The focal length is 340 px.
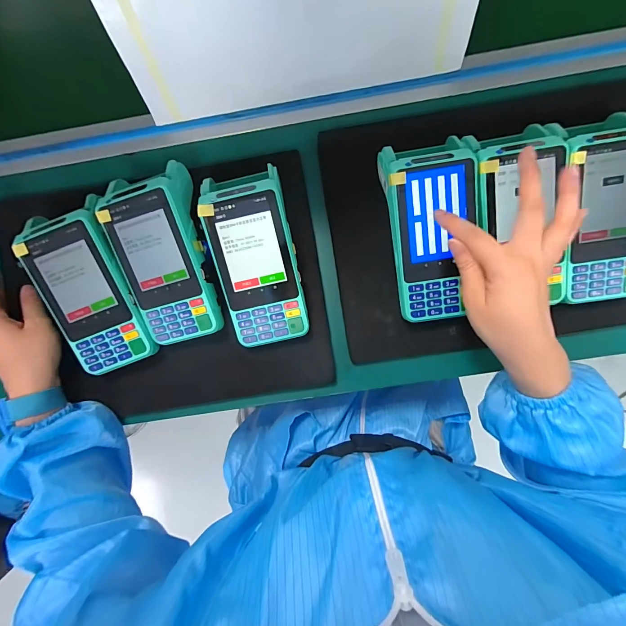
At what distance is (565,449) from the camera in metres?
0.280

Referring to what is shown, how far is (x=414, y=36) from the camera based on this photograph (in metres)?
0.394

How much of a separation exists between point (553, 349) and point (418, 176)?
0.598 ft

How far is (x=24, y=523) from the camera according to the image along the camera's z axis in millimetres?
299

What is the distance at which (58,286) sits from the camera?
1.067 feet

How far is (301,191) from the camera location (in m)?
0.370

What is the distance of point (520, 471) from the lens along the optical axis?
370 mm

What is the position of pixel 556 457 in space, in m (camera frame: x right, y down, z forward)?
(0.201, 0.119, 0.283)

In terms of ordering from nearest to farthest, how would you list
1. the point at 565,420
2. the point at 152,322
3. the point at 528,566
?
the point at 528,566, the point at 565,420, the point at 152,322

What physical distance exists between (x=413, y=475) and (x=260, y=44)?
1.480 ft

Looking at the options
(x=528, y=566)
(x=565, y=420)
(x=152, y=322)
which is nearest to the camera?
(x=528, y=566)

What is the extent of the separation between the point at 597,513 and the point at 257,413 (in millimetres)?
407

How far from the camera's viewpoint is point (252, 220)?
12.32 inches

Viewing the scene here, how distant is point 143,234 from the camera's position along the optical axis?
1.032ft

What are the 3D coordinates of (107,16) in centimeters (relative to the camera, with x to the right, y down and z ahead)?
(-17.0, -24.4, 28.3)

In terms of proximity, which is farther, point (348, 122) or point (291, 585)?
point (348, 122)

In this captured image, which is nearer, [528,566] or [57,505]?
[528,566]

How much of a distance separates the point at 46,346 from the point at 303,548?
306mm

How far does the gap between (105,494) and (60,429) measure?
78 mm

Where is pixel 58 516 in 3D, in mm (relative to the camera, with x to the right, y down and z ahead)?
(-228, 182, 308)

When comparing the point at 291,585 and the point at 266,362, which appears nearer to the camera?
the point at 291,585

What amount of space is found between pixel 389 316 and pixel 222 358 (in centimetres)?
17.9

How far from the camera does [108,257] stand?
0.320m
